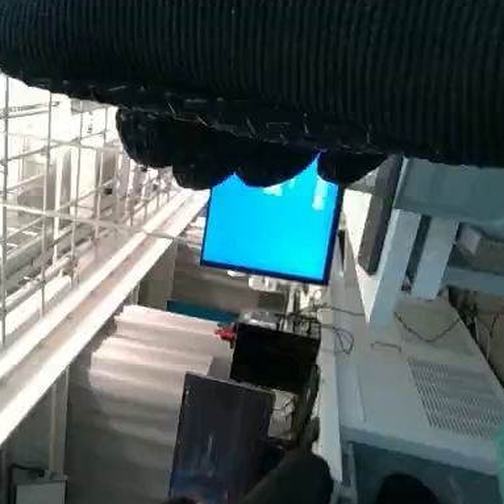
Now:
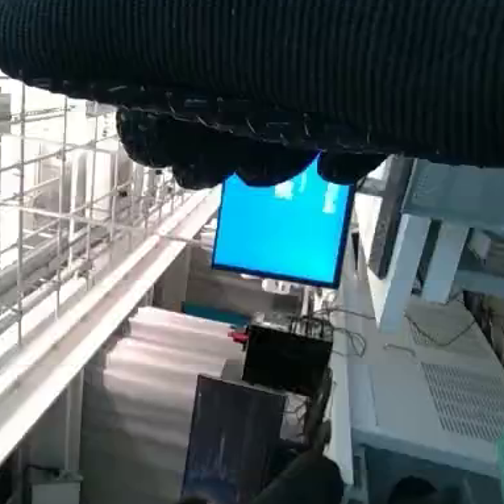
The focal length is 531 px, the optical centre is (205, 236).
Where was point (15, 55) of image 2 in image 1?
on the gripper
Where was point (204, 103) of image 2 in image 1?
on the gripper
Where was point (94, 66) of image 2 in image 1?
on the gripper
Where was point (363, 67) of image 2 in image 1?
on the gripper
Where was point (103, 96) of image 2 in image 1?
on the gripper
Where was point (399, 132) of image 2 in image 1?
on the gripper
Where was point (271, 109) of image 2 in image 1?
on the gripper
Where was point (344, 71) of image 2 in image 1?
on the gripper
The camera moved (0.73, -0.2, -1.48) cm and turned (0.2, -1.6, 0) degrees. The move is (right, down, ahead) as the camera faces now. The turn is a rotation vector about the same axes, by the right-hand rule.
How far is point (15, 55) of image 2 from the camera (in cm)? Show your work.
In image 1: it moves with the camera, so can't triangulate
Estimated depth: about 7.7 cm
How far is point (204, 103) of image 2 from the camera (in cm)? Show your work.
In image 1: it moves with the camera, so can't triangulate
Estimated depth: about 7.2 cm
